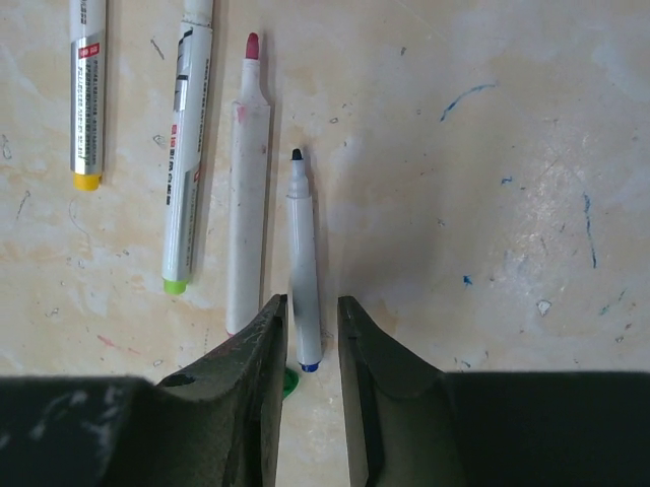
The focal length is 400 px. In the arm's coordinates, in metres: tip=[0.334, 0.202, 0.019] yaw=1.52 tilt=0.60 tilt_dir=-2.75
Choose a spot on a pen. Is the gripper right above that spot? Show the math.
Pen: at (195, 38)
Going straight down, the gripper lands at: (314, 300)
Error right in the picture ≈ -0.037 m
Error up in the picture ≈ 0.088 m
Picture right, in the arm's axes = (cos(yaw), sin(yaw)) = (cos(1.52), sin(1.52)) = (0.051, 0.999)
Picture up, in the arm's axes = (-sin(yaw), cos(yaw)) = (-0.999, 0.051)
Move = error right · picture right + error up · picture up = -0.037 · (0.051, 0.999) + 0.088 · (-0.999, 0.051) = (-0.090, -0.032) m
Goal = tip + move = (0.334, 0.202) + (-0.090, -0.032) = (0.244, 0.170) m
Distance to move = √((-0.090)² + (-0.032)²) = 0.096 m
Lined up (within 0.02 m)? 0.096 ≥ 0.02, so no
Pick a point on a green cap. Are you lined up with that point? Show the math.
Green cap: at (175, 288)
Going straight down, the gripper lands at: (314, 300)
Error right in the picture ≈ -0.058 m
Error up in the picture ≈ -0.002 m
Picture right, in the arm's axes = (cos(yaw), sin(yaw)) = (cos(1.52), sin(1.52)) = (0.051, 0.999)
Picture up, in the arm's axes = (-sin(yaw), cos(yaw)) = (-0.999, 0.051)
Move = error right · picture right + error up · picture up = -0.058 · (0.051, 0.999) + (-0.002) · (-0.999, 0.051) = (-0.001, -0.058) m
Goal = tip + move = (0.334, 0.202) + (-0.001, -0.058) = (0.333, 0.144) m
Distance to move = √((-0.001)² + (-0.058)²) = 0.058 m
Lined up (within 0.02 m)? 0.058 ≥ 0.02, so no
